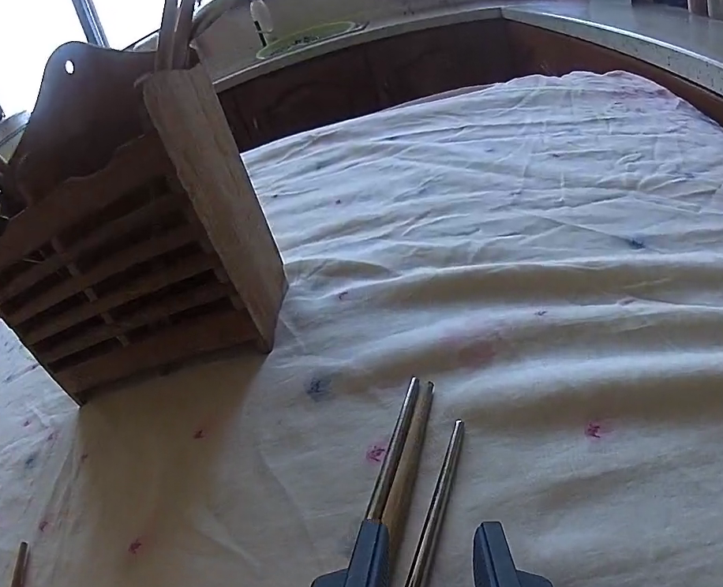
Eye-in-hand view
i need the depth for the spot at pixel (533, 322)
Roughly is fine.
about 19 cm
what is distance of the spot at pixel (181, 106) to the camera
Roughly is fine.
about 19 cm
How far back from the lens is the spot at pixel (695, 64)? Roughly is fine.
about 34 cm
